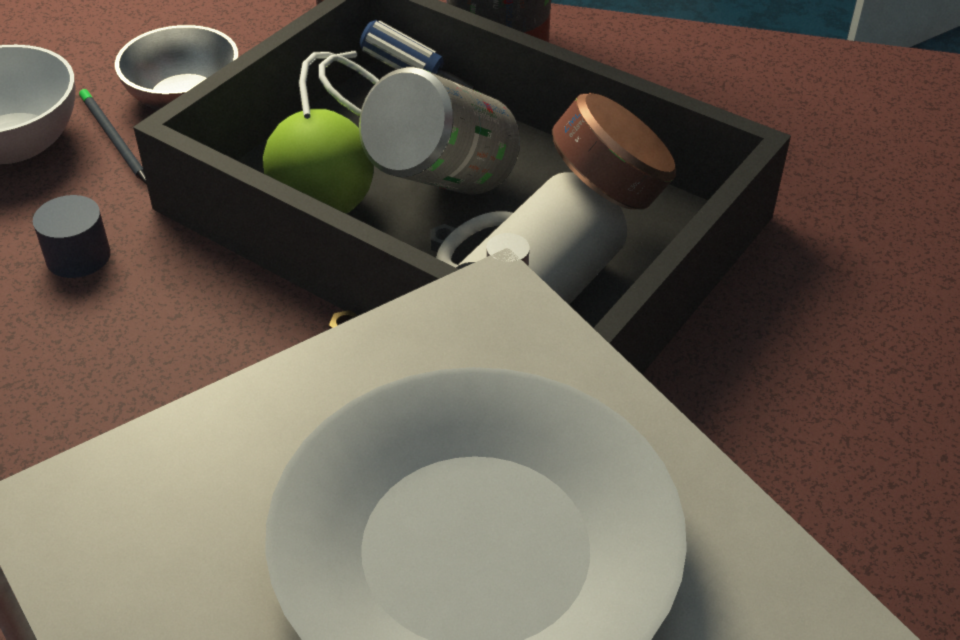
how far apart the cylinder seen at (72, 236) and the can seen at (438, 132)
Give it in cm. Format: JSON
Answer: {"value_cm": 26.0}
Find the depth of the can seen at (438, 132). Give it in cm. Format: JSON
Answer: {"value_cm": 82.8}
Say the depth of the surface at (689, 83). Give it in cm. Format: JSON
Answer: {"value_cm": 104.8}
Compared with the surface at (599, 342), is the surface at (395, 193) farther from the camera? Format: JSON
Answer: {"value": true}
